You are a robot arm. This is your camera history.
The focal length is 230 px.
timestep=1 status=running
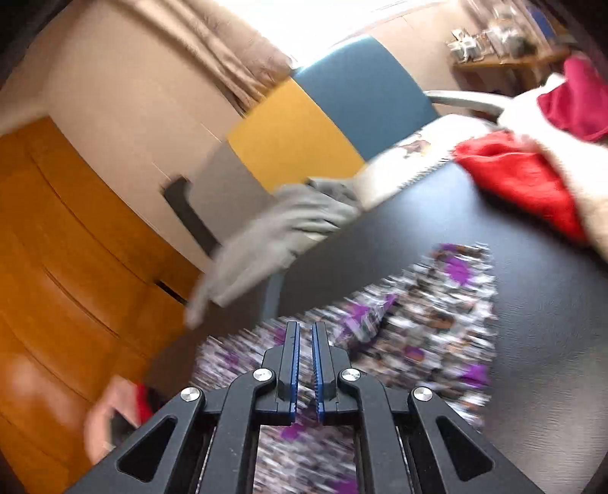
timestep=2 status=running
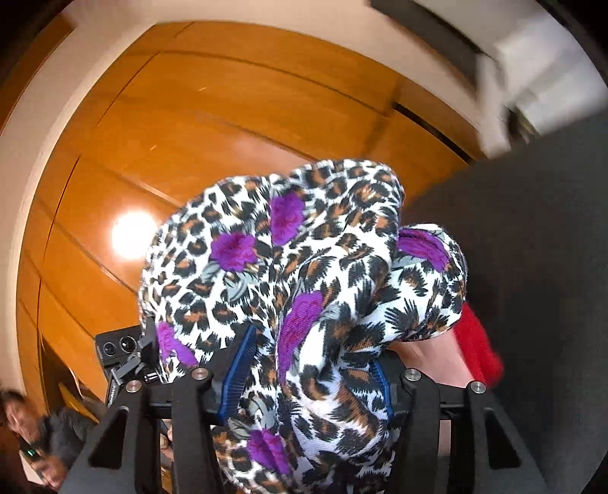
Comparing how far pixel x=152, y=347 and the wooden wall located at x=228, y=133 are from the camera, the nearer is pixel x=152, y=347.
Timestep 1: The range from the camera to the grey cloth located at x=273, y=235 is 81.7 cm.
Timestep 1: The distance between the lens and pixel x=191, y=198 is 108.8 cm.
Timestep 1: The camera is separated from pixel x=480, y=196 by 24.2 cm.
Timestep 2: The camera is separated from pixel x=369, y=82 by 72.0 cm.
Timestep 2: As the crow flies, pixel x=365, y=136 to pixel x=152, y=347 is 84.0 cm.
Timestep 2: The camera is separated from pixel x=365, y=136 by 72.1 cm.
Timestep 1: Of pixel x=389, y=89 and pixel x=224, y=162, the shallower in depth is pixel x=389, y=89.
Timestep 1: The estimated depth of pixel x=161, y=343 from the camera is 103.3 cm.
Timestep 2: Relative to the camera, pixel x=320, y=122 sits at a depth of 71.4 cm.
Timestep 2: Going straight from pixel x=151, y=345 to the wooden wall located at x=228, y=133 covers 80.2 cm.
